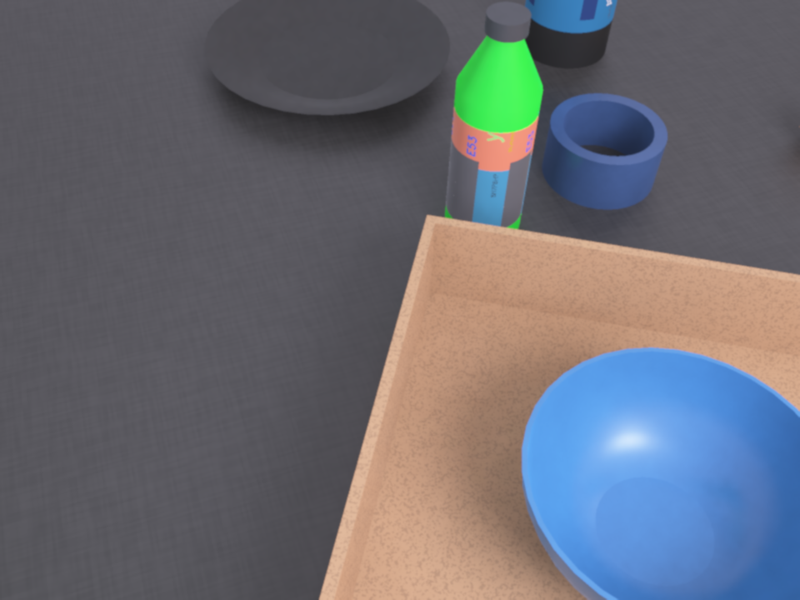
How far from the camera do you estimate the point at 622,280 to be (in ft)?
1.969

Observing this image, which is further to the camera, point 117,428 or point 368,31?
point 368,31

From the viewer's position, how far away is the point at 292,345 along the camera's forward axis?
0.618m

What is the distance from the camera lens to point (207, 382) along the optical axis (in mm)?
595

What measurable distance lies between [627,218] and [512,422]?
23.5cm

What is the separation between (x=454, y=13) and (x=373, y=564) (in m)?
0.629

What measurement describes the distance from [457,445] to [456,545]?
0.229 ft

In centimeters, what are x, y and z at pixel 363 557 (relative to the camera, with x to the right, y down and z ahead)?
(-2.1, 15.3, 50.9)

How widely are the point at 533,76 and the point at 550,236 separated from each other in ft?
0.369

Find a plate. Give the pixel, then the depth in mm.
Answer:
[327,52], 862 mm

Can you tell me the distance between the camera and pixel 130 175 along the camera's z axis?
0.737 meters

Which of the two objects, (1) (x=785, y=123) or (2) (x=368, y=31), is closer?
(1) (x=785, y=123)

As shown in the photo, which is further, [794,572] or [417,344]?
[417,344]

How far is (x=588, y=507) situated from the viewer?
52.9 centimetres

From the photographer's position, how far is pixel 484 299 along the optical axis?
25.36 inches

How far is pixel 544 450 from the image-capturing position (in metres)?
0.519

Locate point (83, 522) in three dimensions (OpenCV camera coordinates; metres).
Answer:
(-0.193, 0.135, 0.523)

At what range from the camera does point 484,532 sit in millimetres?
522
